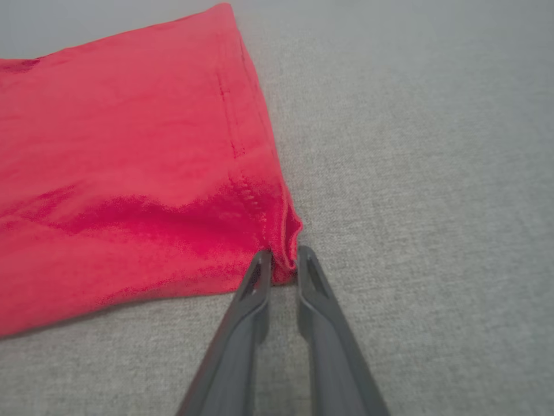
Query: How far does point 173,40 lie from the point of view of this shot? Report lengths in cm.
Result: About 22.9 cm
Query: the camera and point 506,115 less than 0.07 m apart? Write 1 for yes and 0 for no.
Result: 0
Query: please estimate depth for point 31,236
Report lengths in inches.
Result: About 4.7 in
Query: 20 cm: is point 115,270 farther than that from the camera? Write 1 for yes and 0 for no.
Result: 0
